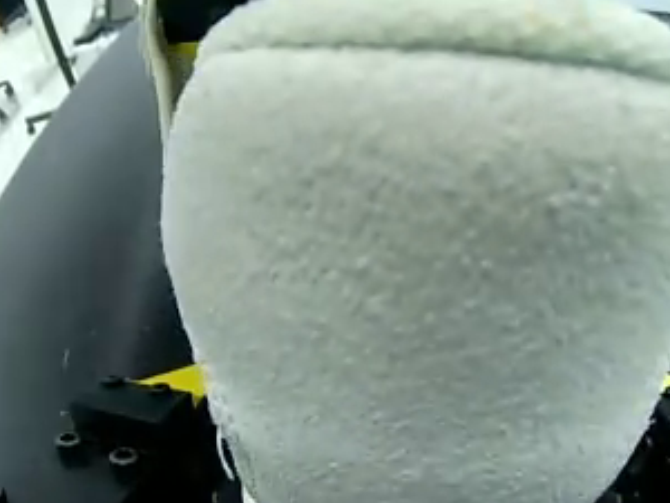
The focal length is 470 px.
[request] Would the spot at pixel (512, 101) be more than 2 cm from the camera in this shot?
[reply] Yes
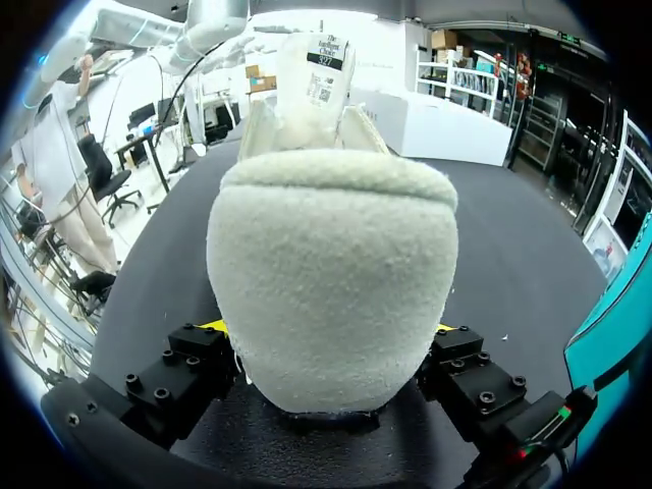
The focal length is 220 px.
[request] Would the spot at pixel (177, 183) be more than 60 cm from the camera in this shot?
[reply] No
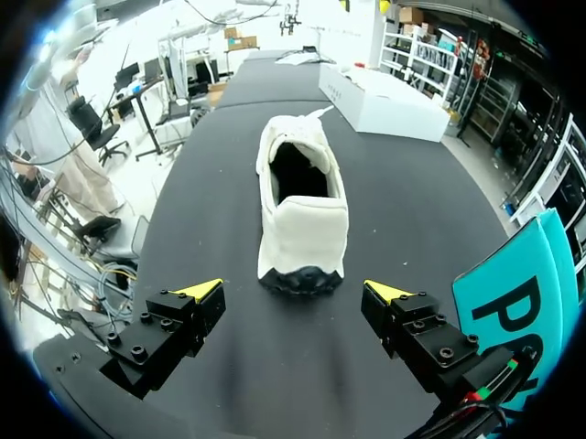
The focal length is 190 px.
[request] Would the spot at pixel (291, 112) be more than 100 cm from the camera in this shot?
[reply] No
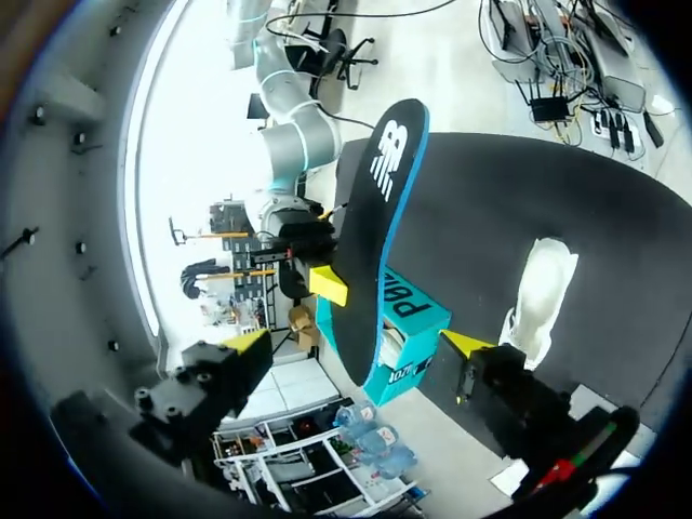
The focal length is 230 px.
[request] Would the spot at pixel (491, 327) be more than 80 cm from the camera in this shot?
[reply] No
